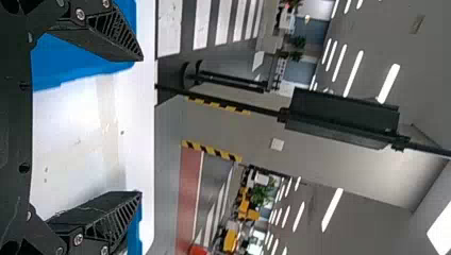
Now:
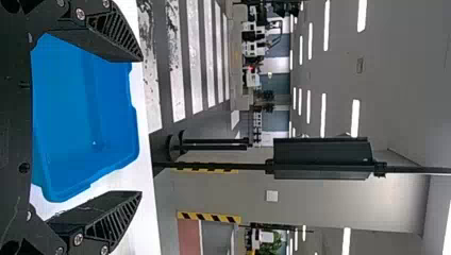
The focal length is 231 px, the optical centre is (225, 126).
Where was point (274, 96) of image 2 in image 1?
[305, 44]
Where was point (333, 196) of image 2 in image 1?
[338, 158]
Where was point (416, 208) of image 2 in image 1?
[418, 187]
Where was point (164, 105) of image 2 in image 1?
[185, 28]
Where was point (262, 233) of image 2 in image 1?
[258, 175]
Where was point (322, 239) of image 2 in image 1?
[313, 193]
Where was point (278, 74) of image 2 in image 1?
[315, 20]
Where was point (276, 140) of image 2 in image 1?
[296, 90]
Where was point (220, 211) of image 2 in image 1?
[223, 148]
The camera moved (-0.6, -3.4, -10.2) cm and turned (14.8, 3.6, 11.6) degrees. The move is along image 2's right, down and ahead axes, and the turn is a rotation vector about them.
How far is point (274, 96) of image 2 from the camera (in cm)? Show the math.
In image 1: (305, 44)
Lens distortion: small
Without the rotation = (305, 44) rotated by (-14.8, -3.6, -11.6) degrees = (274, 96)
Disparity in x = 274 − 274 = 0 px, too small to triangulate
Depth by eye ≈ 1239.8 cm
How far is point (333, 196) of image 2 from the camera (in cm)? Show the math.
In image 1: (338, 158)
Lens distortion: small
Without the rotation = (338, 158) rotated by (-14.8, -3.6, -11.6) degrees = (337, 197)
Disparity in x = 337 − 333 = 4 px, too small to triangulate
Depth by eye ≈ 245.1 cm
